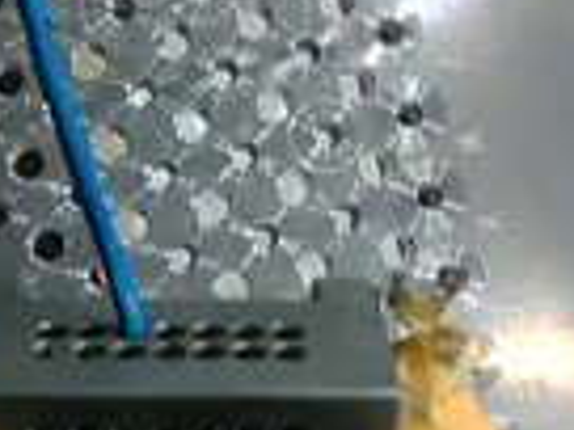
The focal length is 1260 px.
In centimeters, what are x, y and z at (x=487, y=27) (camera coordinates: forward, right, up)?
(30.6, 4.7, 4.4)

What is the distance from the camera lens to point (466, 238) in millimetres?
302

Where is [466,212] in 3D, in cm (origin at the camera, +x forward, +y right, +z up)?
(30.2, 4.2, 0.0)

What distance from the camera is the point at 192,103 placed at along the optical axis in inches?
11.63

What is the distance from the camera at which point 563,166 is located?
306 millimetres

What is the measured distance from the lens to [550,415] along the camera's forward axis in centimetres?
30.1

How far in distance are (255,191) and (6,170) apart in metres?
0.058

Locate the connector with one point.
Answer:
[162,377]

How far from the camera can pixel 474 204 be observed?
0.303 metres

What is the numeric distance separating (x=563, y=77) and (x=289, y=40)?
0.214ft

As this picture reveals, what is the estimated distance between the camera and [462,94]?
304 millimetres

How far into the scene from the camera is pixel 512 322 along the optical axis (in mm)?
302

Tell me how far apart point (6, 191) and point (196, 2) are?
6.3 centimetres

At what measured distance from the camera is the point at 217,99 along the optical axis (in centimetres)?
29.6
